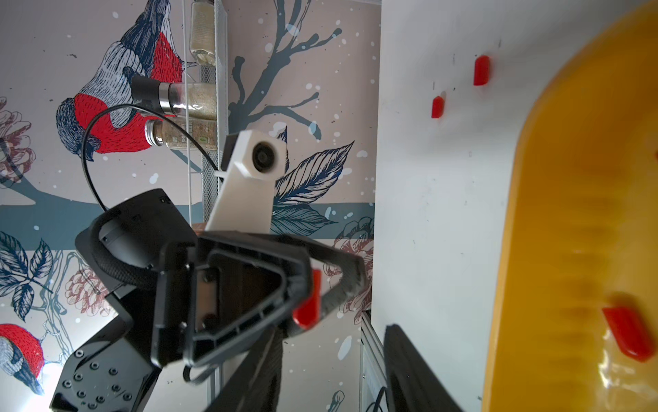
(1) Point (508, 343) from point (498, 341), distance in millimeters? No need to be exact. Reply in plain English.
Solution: Roughly 6 millimetres.
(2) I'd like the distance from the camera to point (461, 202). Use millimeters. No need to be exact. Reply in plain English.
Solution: Maybe 247 millimetres.
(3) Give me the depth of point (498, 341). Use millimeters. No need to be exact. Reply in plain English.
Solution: I'd estimate 128 millimetres.
